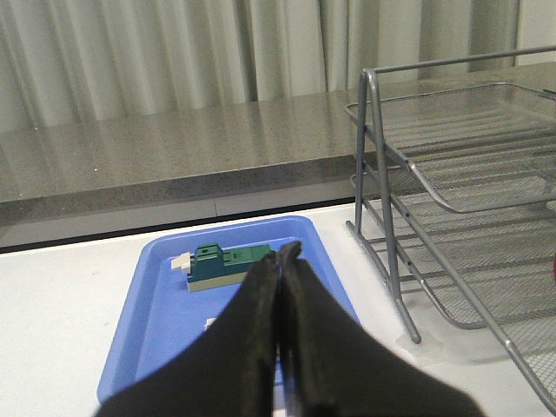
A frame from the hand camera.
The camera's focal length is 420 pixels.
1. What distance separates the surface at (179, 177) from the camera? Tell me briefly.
Somewhere near 735 mm.
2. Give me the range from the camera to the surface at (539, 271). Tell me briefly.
About 502 mm.
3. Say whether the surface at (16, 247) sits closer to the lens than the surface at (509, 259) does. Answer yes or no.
no
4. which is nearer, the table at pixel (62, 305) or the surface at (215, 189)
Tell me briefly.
The table at pixel (62, 305), by the look of it.
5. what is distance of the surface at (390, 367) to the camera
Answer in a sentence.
I'd estimate 68 mm.
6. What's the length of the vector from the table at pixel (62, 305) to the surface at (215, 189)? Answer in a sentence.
That's roughly 292 mm.
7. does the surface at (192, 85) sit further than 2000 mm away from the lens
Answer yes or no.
no
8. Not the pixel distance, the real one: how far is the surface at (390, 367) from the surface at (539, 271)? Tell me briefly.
Around 525 mm, point to point.
